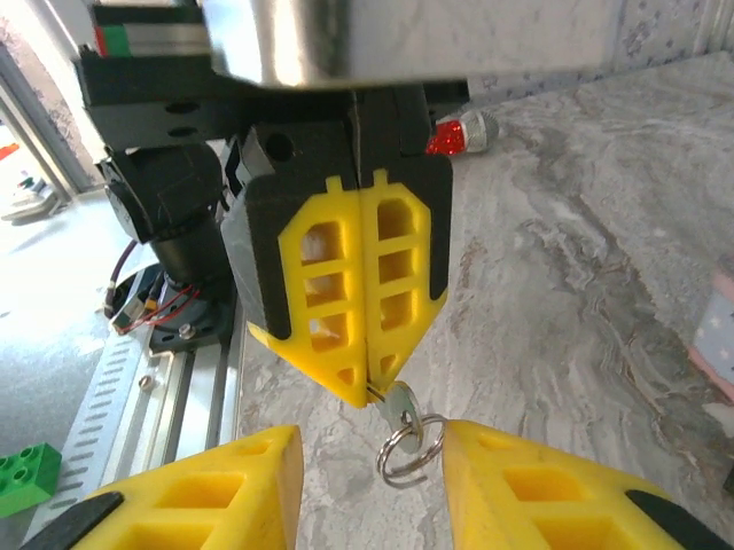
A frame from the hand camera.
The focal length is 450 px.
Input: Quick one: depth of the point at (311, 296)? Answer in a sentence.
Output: Measured from the camera, the point at (311, 296) is 10.1 cm away.
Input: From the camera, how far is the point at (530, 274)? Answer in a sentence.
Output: The point at (530, 274) appears at a camera distance of 36.9 cm.
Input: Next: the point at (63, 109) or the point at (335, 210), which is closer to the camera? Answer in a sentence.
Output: From the camera's viewpoint, the closer of the point at (63, 109) and the point at (335, 210) is the point at (335, 210).
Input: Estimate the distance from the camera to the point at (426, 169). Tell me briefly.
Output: The point at (426, 169) sits 10.2 cm from the camera.
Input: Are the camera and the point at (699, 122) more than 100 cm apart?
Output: no
